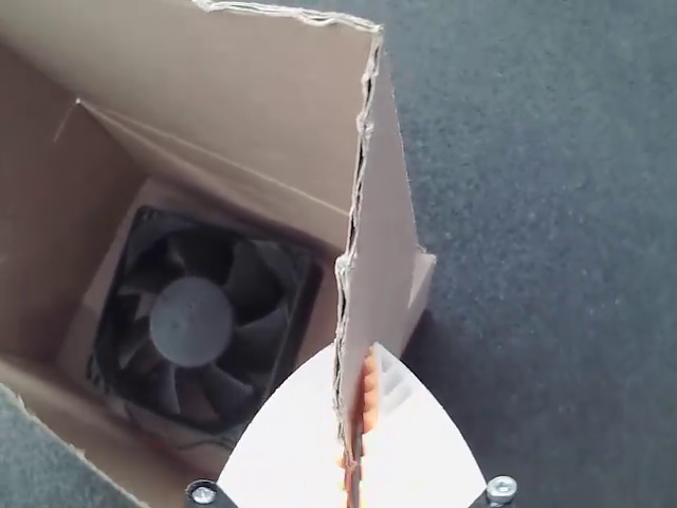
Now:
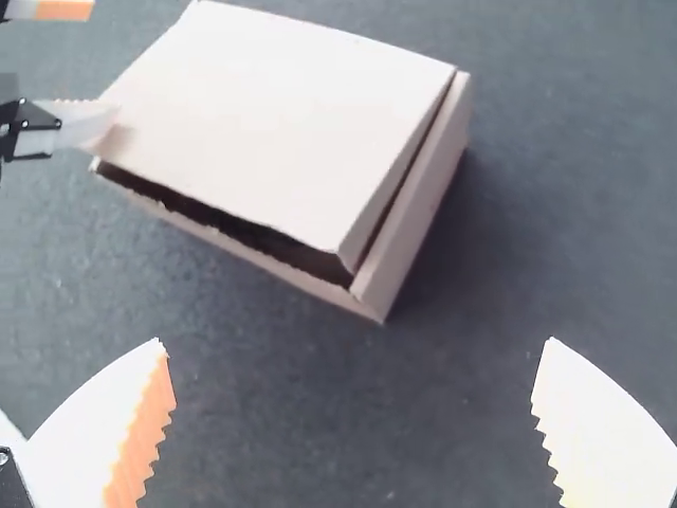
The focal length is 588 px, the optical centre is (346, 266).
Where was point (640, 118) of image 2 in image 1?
[649, 245]
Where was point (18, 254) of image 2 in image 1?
out of view
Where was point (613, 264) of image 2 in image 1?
[598, 448]
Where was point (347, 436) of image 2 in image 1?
out of view
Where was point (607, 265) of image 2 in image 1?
[591, 450]
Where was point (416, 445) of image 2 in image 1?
out of view
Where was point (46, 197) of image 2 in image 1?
out of view
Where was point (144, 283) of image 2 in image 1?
[36, 443]
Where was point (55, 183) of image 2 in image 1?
out of view
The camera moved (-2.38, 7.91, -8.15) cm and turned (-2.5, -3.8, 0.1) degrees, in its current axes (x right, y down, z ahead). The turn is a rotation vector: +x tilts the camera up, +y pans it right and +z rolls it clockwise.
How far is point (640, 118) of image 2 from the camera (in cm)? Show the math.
Same point in image 1: (649, 245)
Lens distortion: too large to triangulate
Depth ≈ 34.0 cm
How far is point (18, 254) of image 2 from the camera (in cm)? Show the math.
Same point in image 1: out of view, so can't triangulate
Depth ≈ 40.1 cm
